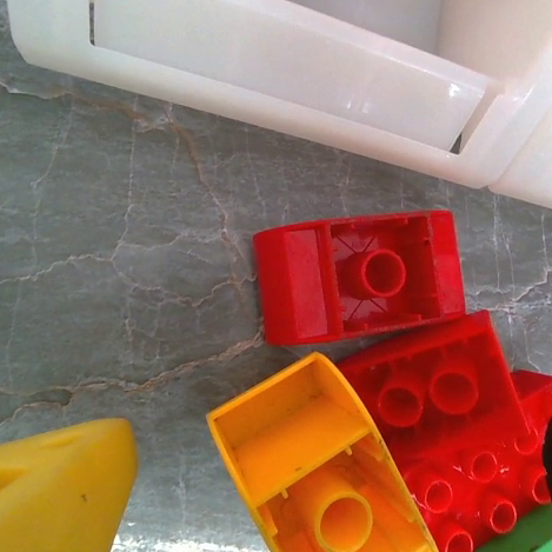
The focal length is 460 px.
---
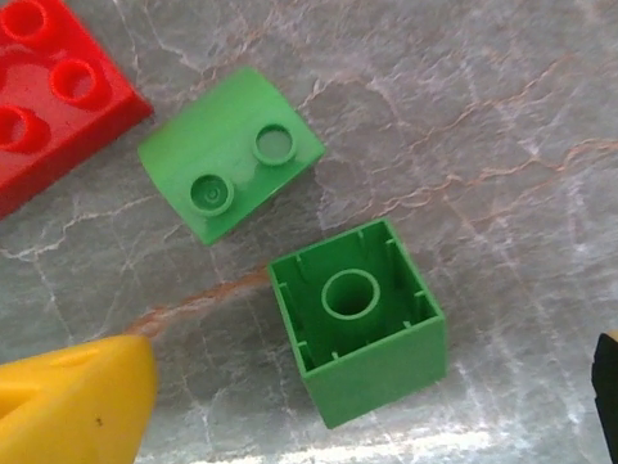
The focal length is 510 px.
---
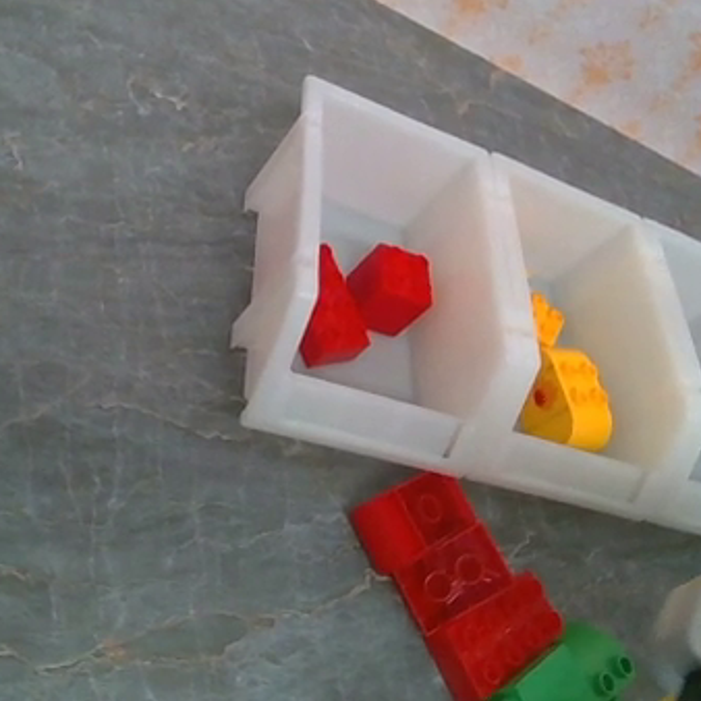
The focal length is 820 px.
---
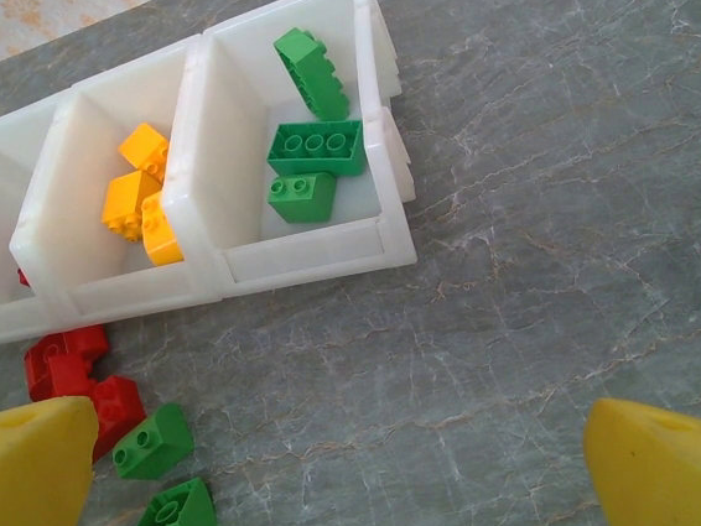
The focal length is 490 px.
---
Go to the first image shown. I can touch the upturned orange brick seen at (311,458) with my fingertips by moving 0.005 meters left, 0.007 meters down and 0.002 meters forward.
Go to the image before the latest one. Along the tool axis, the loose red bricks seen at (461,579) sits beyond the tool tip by 0.199 meters.
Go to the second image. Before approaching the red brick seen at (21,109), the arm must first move 0.070 meters left and 0.039 meters up.
